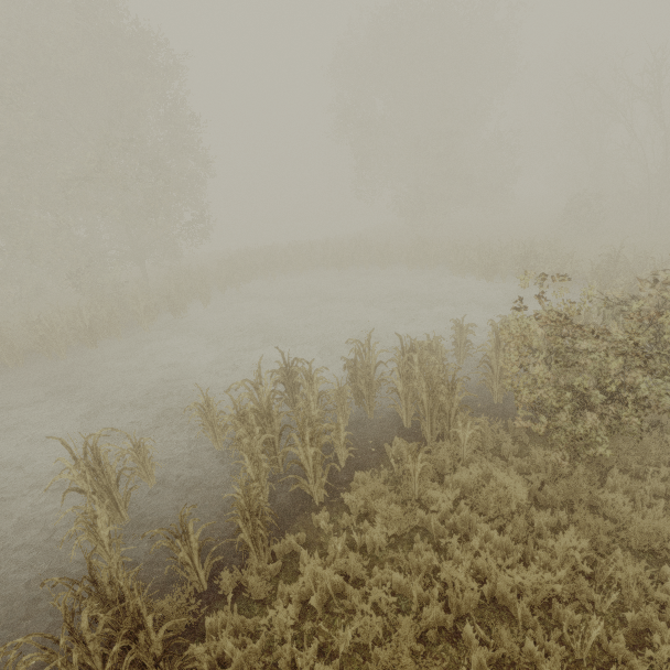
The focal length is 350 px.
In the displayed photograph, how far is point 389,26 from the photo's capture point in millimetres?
28315

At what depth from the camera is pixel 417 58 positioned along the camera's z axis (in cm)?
2538

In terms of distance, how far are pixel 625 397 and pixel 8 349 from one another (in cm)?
1881

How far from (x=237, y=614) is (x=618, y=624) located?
15.1 feet

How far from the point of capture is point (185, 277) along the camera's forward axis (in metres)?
20.5

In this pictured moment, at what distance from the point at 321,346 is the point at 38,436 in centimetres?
840

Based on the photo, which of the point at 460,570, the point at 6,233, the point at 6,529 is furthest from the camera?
the point at 6,233

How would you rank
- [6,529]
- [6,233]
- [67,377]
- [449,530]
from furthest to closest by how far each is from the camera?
1. [6,233]
2. [67,377]
3. [6,529]
4. [449,530]

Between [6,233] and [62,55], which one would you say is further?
[6,233]

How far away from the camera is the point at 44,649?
3.44 meters

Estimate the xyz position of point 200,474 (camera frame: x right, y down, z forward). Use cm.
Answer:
(-280, 290, 741)

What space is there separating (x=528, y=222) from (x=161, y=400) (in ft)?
109

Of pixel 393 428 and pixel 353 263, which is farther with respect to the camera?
pixel 353 263

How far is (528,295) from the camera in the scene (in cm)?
1518

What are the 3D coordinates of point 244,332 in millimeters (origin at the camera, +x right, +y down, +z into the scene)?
(-3875, -124, 15156)

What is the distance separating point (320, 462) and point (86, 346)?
45.8 feet

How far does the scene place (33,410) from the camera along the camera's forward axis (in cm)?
1084

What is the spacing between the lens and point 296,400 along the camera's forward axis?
867 cm

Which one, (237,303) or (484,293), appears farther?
(237,303)

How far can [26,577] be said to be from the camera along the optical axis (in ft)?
18.8

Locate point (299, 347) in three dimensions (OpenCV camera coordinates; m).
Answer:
(-1.30, 0.46, 12.97)

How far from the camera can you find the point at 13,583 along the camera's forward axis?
5.66 meters
